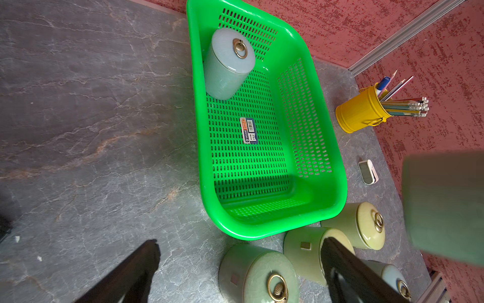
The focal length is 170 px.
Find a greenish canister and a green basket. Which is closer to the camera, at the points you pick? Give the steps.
Greenish canister: at (258, 277), depth: about 19.4 cm
Green basket: at (274, 185), depth: about 34.7 cm
Comparison: 19.4 < 34.7
Answer: greenish canister
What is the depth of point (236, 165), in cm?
31.8
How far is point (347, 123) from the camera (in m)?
0.517
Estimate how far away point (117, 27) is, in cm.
29.5
